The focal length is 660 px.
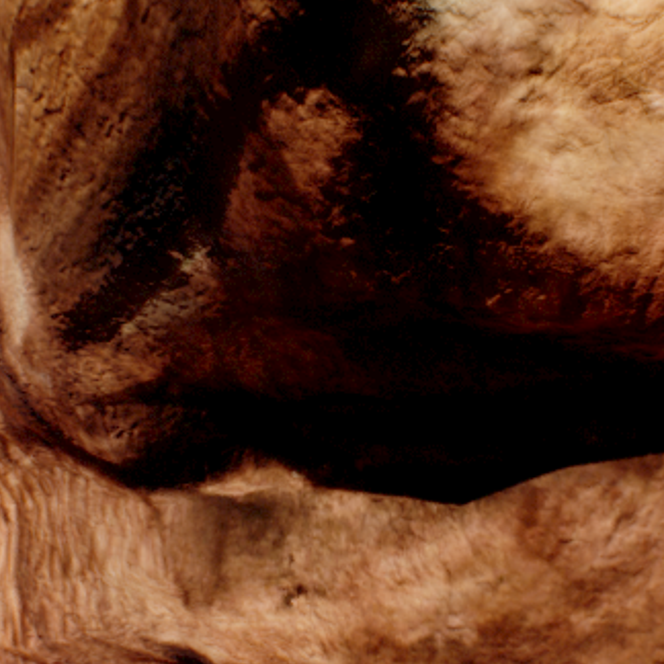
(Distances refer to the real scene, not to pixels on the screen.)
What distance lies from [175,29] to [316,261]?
3.26 ft

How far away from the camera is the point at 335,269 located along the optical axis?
7.65 feet

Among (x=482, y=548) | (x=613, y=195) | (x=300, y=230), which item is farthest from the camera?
(x=482, y=548)

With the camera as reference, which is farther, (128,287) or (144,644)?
(144,644)

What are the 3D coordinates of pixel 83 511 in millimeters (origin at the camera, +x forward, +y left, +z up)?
(5563, 2071, -1514)

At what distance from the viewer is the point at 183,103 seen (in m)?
2.65

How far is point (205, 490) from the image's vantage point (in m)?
4.98

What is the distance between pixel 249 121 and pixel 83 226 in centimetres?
187

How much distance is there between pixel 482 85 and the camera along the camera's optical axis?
1.81 m

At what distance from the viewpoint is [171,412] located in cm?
435

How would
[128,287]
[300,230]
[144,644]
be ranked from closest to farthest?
[300,230], [128,287], [144,644]

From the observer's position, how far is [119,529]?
17.6ft

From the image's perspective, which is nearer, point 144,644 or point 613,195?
point 613,195

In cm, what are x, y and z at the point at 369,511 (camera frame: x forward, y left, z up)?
(433, -26, -121)

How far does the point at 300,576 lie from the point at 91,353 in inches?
82.0

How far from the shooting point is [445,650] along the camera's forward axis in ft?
13.3

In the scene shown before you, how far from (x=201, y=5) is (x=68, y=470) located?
4.52m

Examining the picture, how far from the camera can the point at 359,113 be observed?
1.95m

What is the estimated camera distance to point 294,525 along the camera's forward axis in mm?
4689

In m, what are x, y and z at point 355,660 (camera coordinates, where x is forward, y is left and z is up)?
(4.34, -0.17, -2.23)

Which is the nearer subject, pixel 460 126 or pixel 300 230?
pixel 460 126

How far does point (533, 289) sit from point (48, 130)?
9.07 ft

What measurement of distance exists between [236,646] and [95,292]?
2.95 meters
